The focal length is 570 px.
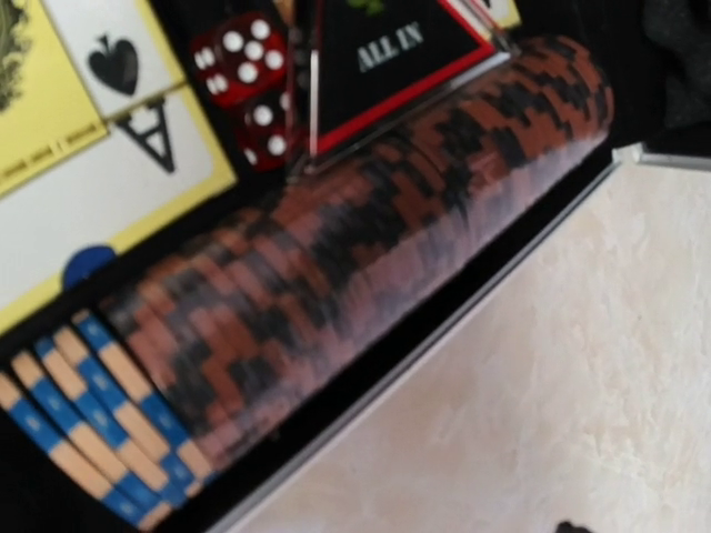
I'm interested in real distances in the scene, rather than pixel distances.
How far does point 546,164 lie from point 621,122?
5.0cm

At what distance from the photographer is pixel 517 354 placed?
205 mm

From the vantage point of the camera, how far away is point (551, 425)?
22.6 cm

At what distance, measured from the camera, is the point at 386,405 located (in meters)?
0.17

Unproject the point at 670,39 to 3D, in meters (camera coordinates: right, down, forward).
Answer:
(0.096, -0.068, 0.150)

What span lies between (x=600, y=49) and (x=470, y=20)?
1.85 inches

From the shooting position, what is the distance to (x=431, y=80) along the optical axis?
12.5 centimetres

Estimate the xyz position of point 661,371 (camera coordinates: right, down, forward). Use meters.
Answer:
(0.172, 0.058, 0.287)

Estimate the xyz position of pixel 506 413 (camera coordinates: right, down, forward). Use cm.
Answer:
(5.9, 5.5, 20.6)

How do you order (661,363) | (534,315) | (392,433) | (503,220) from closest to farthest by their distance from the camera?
1. (503,220)
2. (392,433)
3. (534,315)
4. (661,363)

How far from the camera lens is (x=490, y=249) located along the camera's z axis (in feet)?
0.48

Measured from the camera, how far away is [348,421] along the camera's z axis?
12.1 centimetres

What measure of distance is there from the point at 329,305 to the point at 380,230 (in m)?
0.02

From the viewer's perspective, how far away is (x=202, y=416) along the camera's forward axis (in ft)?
0.29

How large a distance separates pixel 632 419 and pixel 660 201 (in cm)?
11.3

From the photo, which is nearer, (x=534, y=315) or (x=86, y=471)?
(x=86, y=471)

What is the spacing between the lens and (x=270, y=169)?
0.12 metres

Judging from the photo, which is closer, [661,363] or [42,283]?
[42,283]

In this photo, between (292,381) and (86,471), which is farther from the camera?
(292,381)

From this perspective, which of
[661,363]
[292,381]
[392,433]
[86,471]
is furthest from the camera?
[661,363]

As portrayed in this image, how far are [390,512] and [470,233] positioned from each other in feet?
0.35

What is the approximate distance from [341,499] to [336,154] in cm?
10.6

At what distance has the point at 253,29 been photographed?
0.11m
